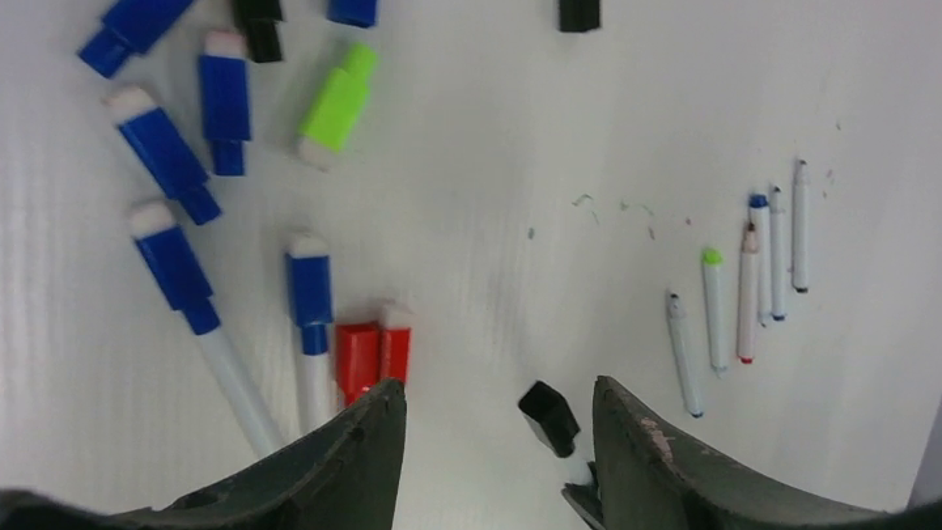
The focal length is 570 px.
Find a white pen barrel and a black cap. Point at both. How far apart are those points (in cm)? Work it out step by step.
White pen barrel: pixel (228, 367), depth ≈ 18.7 cm
Black cap: pixel (543, 406), depth ≈ 18.6 cm
Difference across the image ≈ 10.6 cm
Depth difference = 18.7 - 18.6 = 0.1 cm
Straight-line distance = √(difference across the image² + depth difference²) = √(10.6² + 0.1²) = 10.6 cm
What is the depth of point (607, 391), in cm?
12.7
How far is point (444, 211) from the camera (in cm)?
21.8
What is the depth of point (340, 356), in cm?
20.6
